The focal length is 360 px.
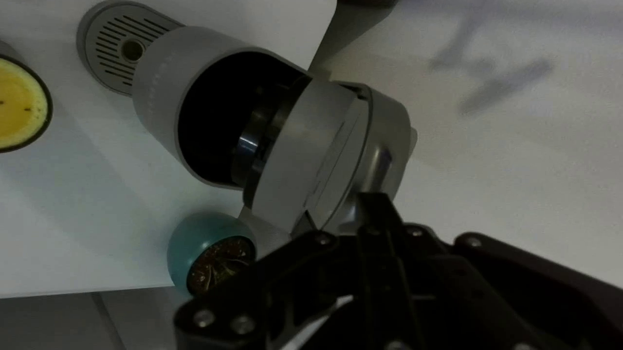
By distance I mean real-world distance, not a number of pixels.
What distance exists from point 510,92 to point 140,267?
73.4cm

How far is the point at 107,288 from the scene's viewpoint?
0.59 metres

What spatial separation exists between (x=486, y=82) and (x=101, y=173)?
2.253 feet

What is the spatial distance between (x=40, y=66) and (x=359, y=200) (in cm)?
41.6

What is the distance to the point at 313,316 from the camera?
11.7 cm

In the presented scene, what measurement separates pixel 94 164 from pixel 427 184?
60.5 centimetres

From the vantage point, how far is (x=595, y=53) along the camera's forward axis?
0.59 metres

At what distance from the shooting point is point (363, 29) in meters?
0.90

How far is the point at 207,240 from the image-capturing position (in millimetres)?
559

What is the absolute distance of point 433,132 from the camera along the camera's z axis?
760 millimetres

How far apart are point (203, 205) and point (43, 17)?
35.2 centimetres

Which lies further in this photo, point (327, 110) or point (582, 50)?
point (582, 50)

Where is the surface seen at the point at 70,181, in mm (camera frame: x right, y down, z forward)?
(-317, 6, 472)

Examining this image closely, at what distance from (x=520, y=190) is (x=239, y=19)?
1.826ft

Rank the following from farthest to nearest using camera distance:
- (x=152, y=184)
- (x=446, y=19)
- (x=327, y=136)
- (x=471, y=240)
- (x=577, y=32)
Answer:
(x=446, y=19) > (x=577, y=32) > (x=152, y=184) > (x=327, y=136) > (x=471, y=240)

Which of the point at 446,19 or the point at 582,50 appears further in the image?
the point at 446,19

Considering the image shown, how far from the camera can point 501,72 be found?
26.84 inches

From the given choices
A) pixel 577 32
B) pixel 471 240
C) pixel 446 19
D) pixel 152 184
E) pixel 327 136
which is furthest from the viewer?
pixel 446 19

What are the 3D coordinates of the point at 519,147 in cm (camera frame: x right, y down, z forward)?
(37.8, -5.5, 65.1)

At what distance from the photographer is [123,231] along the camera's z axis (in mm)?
557

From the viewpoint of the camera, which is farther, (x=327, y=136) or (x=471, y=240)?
(x=327, y=136)

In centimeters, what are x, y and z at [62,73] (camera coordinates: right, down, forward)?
(-28.5, -11.9, 40.9)

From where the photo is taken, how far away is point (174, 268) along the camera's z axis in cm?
56.5
